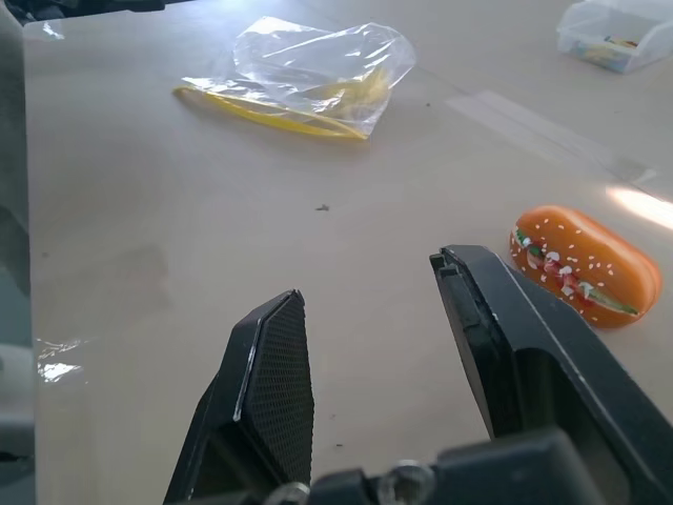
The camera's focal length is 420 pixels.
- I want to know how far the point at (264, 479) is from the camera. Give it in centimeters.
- ~6.7 centimetres
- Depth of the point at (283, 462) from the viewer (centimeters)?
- ~7.0 centimetres
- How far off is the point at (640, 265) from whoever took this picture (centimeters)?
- ~18.7 centimetres
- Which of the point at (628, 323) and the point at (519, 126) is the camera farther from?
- The point at (519, 126)
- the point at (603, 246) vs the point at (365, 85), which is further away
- The point at (365, 85)
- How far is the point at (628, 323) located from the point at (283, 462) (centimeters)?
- ~18.9 centimetres
